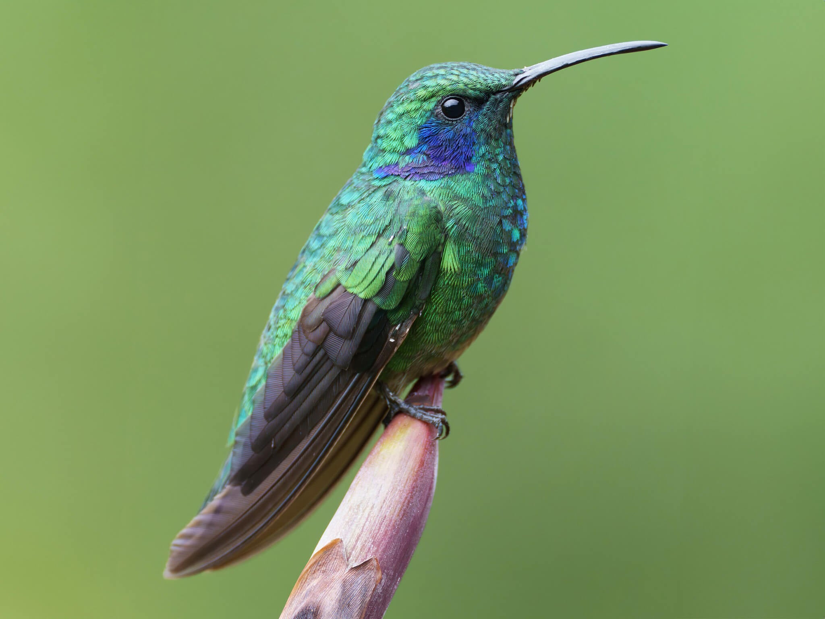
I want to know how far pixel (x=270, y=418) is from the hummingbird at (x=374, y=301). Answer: 0.8 in
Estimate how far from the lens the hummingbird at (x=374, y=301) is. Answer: 5.9 in
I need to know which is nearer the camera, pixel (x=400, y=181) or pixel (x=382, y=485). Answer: Pixel (x=382, y=485)
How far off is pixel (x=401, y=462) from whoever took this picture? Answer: 5.3 in
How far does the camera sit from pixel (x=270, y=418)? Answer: 5.9 in
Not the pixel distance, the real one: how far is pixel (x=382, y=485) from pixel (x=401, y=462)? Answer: 0.2 in
